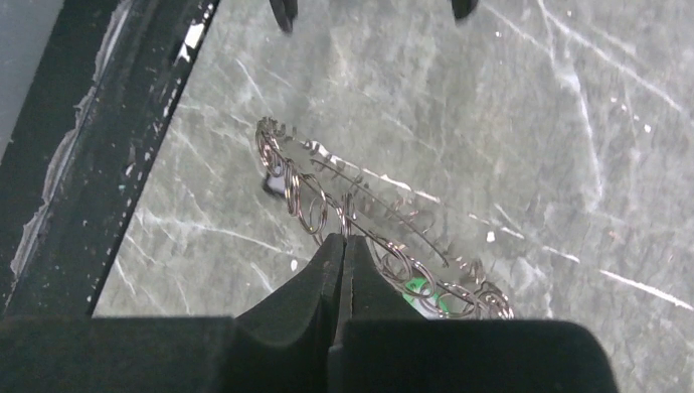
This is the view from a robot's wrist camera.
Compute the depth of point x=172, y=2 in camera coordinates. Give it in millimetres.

340 millimetres

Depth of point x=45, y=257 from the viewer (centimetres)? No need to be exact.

36 centimetres

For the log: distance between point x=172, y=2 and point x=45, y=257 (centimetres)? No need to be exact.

23 centimetres

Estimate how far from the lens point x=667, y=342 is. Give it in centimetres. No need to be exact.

28 centimetres

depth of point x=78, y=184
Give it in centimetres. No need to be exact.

35 centimetres

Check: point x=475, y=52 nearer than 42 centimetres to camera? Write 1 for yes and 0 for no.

1

